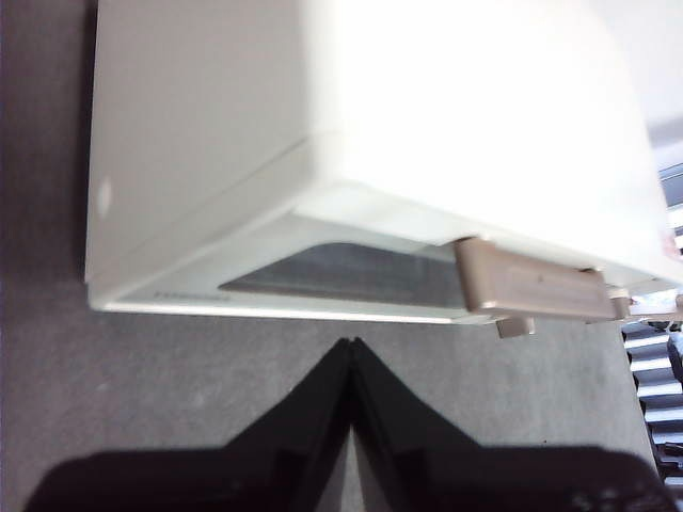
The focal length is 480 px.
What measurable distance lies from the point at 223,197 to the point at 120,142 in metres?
0.100

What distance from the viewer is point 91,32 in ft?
1.009

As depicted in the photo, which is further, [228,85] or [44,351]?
[44,351]

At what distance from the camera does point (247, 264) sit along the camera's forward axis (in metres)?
0.186

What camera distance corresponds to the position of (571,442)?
1.998 feet

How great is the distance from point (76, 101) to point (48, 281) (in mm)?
111

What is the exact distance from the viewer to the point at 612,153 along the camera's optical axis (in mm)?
296

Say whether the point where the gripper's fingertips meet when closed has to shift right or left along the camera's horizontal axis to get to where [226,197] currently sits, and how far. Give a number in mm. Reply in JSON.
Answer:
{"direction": "left", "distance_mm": 38}

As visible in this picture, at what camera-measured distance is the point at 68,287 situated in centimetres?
25.9

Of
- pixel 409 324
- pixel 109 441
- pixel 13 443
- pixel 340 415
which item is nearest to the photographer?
pixel 340 415

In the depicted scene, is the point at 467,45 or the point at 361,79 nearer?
the point at 361,79

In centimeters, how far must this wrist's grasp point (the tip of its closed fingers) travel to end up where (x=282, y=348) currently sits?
22.7

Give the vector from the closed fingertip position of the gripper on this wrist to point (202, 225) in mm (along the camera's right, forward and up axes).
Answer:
(-49, 34, 40)

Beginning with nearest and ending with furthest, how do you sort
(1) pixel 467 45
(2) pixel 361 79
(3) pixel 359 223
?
(2) pixel 361 79 < (3) pixel 359 223 < (1) pixel 467 45

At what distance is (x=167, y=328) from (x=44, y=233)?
0.083m

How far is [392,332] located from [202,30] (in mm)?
307

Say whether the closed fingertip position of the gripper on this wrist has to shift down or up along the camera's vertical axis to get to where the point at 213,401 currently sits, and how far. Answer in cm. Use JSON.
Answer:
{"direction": "down", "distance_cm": 5.9}

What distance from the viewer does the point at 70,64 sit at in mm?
293

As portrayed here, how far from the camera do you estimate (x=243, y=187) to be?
0.139 m

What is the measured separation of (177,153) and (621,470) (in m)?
0.159

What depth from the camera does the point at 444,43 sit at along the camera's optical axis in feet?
0.575

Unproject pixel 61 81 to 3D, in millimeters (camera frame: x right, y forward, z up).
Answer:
(-169, 286, 103)

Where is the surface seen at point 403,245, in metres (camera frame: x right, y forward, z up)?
(0.021, 0.183, 0.004)

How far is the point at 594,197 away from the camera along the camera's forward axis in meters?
0.251

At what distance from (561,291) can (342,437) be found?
0.150 metres

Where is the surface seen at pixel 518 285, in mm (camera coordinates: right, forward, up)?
(66, 191, -11)

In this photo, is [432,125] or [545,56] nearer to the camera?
[432,125]
